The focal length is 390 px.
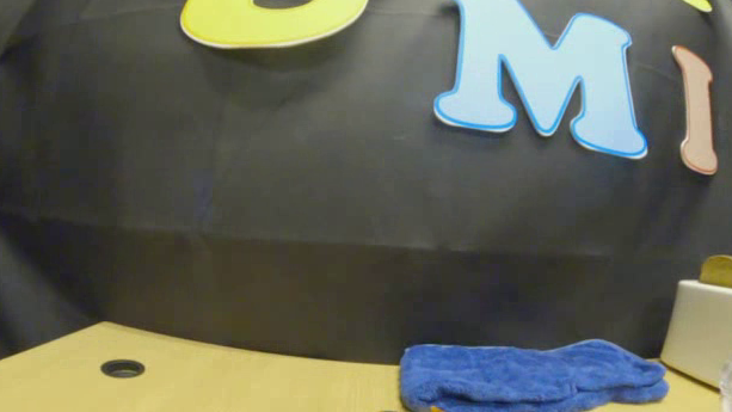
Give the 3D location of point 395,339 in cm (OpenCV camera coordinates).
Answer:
(4.0, 21.4, 50.6)

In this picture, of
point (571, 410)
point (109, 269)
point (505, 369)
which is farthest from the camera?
point (109, 269)

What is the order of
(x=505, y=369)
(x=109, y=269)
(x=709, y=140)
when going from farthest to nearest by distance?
1. (x=709, y=140)
2. (x=109, y=269)
3. (x=505, y=369)

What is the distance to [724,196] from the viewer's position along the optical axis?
0.521 m

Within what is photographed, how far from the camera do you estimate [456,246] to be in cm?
51.2

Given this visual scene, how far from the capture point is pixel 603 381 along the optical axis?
35.6 centimetres

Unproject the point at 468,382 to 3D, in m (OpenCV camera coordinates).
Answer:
(0.111, 0.220, 0.366)

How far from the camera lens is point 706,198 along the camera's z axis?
521 mm

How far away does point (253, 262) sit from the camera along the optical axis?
0.503 m

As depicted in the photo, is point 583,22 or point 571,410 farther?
point 583,22

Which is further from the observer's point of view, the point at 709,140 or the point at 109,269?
the point at 709,140

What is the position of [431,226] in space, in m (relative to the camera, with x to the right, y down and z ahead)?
(0.089, 0.031, 0.513)

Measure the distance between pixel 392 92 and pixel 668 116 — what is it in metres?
0.522

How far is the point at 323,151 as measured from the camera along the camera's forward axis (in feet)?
1.690

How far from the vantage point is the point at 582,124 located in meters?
0.527

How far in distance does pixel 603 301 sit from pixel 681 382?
21.0cm

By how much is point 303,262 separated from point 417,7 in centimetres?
49.1

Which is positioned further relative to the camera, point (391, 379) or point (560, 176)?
point (560, 176)

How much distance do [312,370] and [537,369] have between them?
11.82 inches

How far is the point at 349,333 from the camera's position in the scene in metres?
0.506

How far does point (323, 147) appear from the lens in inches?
20.29

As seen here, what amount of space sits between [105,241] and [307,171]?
34.4 cm

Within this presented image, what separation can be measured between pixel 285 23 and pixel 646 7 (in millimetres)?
747
